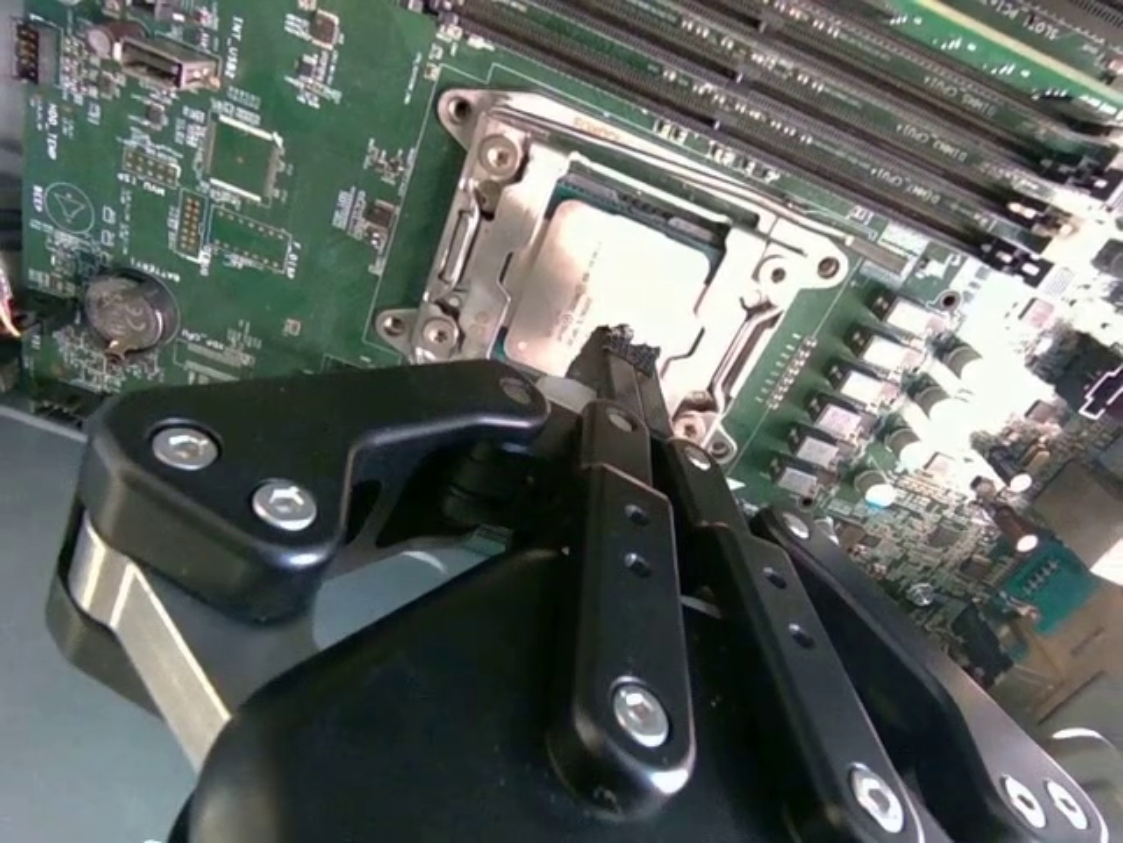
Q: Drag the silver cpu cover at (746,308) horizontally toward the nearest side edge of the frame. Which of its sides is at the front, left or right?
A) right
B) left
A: A) right
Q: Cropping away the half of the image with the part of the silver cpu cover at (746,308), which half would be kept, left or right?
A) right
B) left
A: B) left
